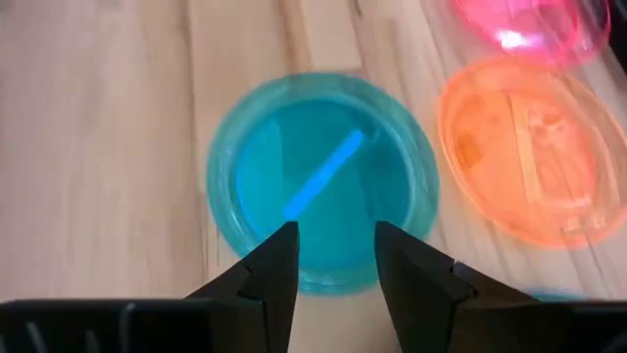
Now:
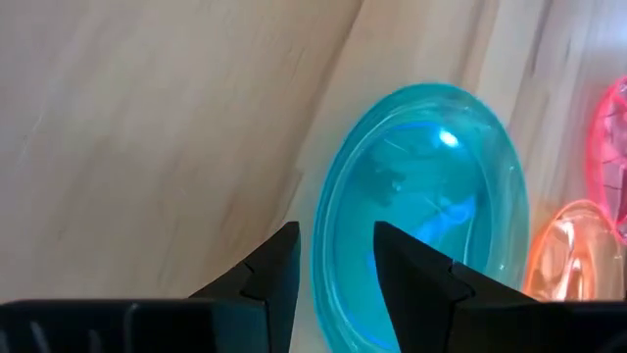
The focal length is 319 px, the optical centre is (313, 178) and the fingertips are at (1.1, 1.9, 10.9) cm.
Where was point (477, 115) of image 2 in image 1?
[322, 78]
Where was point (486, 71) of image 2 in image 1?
[313, 45]
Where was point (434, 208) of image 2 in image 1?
[324, 155]
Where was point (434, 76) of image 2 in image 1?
[269, 74]
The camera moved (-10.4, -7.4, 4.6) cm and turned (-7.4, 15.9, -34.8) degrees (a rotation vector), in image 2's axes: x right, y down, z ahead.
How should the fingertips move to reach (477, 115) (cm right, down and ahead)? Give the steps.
Same point in image 1: (322, 78)
Lens distortion: small
With the camera's turn undone = (322, 78) rotated by (7.4, -15.9, 34.8) degrees = (308, 30)
Parallax in x = 308 - 477 = -169 px
Pixels from centre = 308 - 313 = -5 px
Depth = (focal length × move right - pixels from centre × move ahead) / parallax = (319 × (-10.4) - (-5) × 4.6) / (-169) = (-3317.6 - (-23)) / (-169) = -3294.6 / (-169) = 19.5 cm
Right of the camera = (x - centre x) × depth / focal length = (477 - 313) × 19.5 / 319 = 10.0 cm
Down from the camera = (y - centre y) × depth / focal length = (115 - 178) × 19.5 / 319 = -3.9 cm
From the fingertips = (right, down, depth) - fingertips = (10.0, -3.9, 19.5) - (1.1, 1.9, 10.9) = (8.9, -5.8, 8.6) cm
Between the fingers? no
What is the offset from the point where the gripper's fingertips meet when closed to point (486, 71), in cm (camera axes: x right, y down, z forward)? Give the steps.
Same point in image 1: (313, 45)
Lens distortion: small
With the camera's turn undone = (313, 45) rotated by (7.4, -15.9, 34.8) degrees = (321, -5)
Parallax in x = 321 - 486 = -165 px
Pixels from centre = 321 - 313 = 8 px
Depth = (focal length × move right - pixels from centre × move ahead) / parallax = (319 × (-10.4) - 8 × 4.6) / (-165) = (-3317.6 - 36.8) / (-165) = -3354.4 / (-165) = 20.3 cm
Right of the camera = (x - centre x) × depth / focal length = (486 - 313) × 20.3 / 319 = 11.0 cm
Down from the camera = (y - centre y) × depth / focal length = (71 - 178) × 20.3 / 319 = -6.8 cm
From the fingertips = (right, down, depth) - fingertips = (11.0, -6.8, 20.3) - (1.1, 1.9, 10.9) = (9.9, -8.7, 9.4) cm
Between the fingers? no
